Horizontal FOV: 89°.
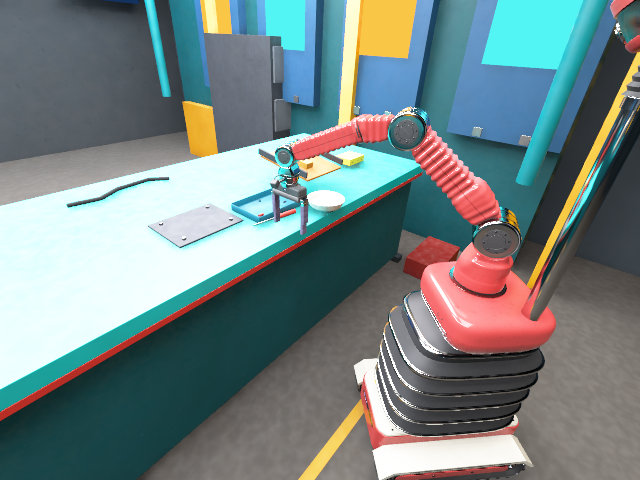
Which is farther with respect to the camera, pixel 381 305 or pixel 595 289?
pixel 595 289

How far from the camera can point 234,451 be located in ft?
4.50

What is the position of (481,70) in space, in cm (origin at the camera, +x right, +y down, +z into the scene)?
(104.5, -109.7, 212.0)

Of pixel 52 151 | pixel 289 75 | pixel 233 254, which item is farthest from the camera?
pixel 52 151

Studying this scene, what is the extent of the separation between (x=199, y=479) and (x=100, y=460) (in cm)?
39.1

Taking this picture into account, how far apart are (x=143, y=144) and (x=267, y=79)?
2.95m

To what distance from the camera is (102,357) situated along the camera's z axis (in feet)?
2.90

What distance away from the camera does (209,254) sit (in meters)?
1.20

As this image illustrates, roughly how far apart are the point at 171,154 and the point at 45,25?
6.474 feet

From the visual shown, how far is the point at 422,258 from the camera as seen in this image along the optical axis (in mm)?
2423

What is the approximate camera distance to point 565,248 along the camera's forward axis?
31.74 inches

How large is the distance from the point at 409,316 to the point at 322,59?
102.67 inches

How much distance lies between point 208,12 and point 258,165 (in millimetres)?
2449

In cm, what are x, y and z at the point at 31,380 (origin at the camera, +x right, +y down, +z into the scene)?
(-67.4, 32.8, 76.5)

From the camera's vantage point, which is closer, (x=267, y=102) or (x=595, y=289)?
(x=595, y=289)

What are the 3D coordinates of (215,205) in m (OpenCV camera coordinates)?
(-0.492, -0.163, 1.543)

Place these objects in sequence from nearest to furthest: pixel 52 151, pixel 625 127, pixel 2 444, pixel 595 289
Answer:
pixel 625 127
pixel 2 444
pixel 595 289
pixel 52 151

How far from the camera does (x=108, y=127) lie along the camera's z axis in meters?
4.89

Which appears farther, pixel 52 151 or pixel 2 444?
pixel 52 151

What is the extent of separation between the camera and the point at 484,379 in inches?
43.07

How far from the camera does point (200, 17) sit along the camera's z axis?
357.1 centimetres

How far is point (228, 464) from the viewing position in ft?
4.36

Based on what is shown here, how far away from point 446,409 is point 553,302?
5.455 feet
